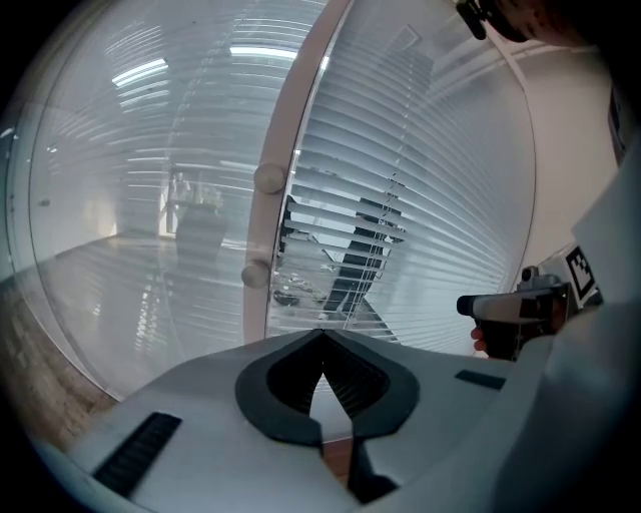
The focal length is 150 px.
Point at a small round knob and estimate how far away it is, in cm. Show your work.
Location: (254, 275)
Opposite edges: (241, 274), (268, 274)
Span in the image = 268 - 241 = 27 px
Physical span ≈ 3.3 cm
Depth = focal length × physical span / span in the image = 150 × 3.3 / 27 = 18.3 cm
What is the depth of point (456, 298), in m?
0.331
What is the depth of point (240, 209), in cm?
16.4
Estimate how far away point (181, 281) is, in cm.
16.8
